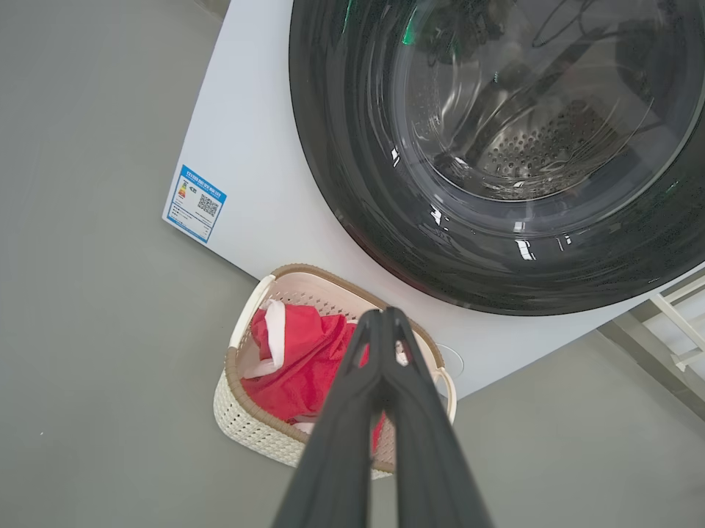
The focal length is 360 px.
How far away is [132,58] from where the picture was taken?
0.68 metres

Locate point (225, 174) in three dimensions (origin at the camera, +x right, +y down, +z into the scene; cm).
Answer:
(-15.5, -11.0, 45.3)

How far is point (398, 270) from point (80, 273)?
0.38 meters

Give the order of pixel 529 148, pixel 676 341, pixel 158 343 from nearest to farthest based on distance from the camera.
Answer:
1. pixel 529 148
2. pixel 158 343
3. pixel 676 341

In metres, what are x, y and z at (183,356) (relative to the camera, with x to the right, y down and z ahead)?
(-0.202, 0.111, 0.456)

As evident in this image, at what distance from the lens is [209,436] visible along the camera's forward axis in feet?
1.37

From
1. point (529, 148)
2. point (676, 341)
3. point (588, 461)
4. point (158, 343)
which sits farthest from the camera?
point (676, 341)

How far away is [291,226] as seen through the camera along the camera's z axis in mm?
476

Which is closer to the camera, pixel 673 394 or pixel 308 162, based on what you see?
pixel 308 162

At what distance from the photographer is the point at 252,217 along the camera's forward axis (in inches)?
19.07

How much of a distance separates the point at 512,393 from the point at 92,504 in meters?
0.69

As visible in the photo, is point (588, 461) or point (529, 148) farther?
point (588, 461)

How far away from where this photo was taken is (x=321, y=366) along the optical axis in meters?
0.41

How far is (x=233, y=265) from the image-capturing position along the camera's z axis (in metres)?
0.57

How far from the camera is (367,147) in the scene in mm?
359

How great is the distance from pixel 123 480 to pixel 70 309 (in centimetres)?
19.4

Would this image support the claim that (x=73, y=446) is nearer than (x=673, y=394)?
Yes

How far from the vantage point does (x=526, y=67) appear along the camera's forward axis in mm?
307

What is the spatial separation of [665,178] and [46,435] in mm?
626

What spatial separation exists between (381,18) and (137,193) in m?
0.44

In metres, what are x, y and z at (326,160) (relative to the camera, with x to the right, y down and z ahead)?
(-0.026, -0.106, 0.369)

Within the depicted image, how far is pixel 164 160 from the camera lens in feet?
1.96

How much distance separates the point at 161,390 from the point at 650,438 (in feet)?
4.02
